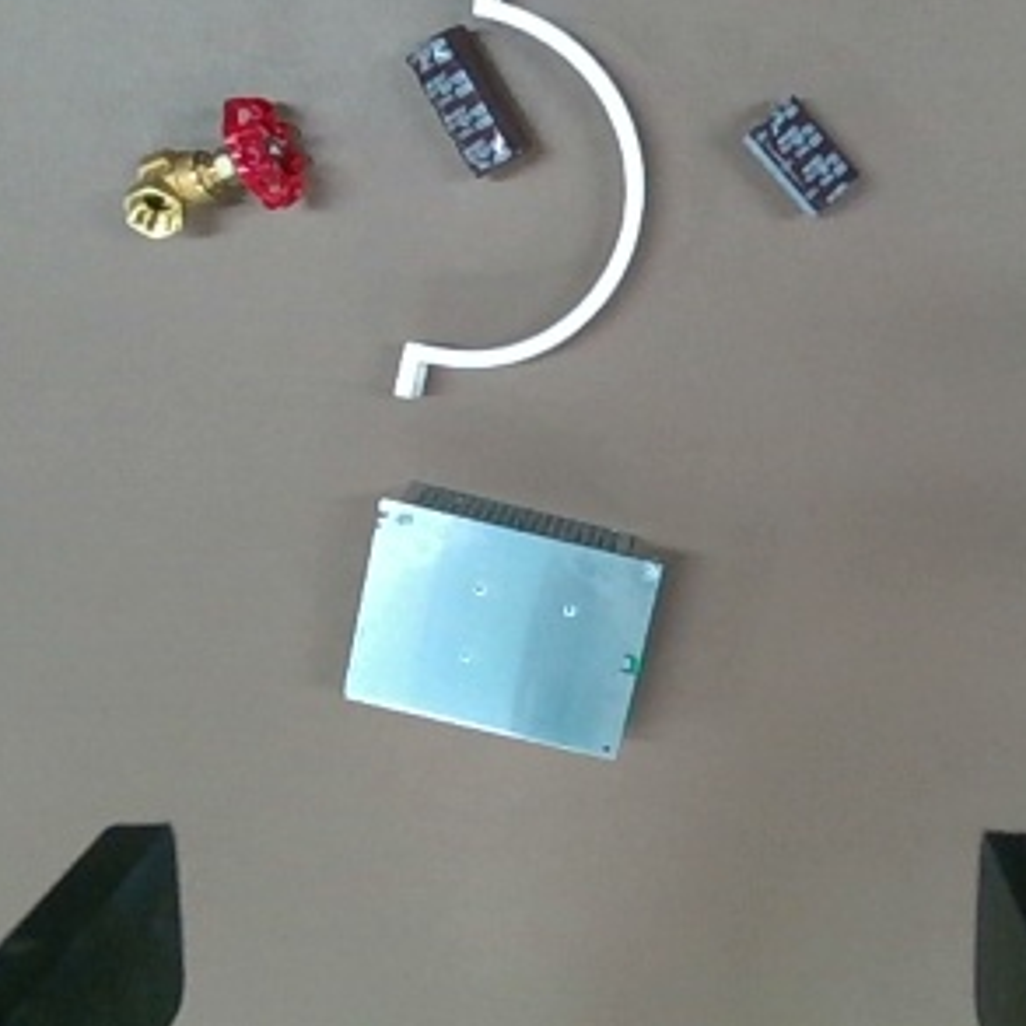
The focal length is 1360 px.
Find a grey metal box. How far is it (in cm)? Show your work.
Pixel: (505, 614)
Opposite edges: (364, 586), (641, 650)
Apparent size = sqrt((641 - 364)^2 + (650 - 586)^2) = 284 px
True size ≈ 12.9 cm
Depth = focal length * true size / apparent size = 1360 * 12.9 / 284 = 61.8 cm
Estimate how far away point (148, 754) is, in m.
0.67
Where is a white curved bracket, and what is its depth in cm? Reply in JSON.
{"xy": [491, 8], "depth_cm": 58.5}
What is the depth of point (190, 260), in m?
0.63
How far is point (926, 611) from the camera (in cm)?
64.9
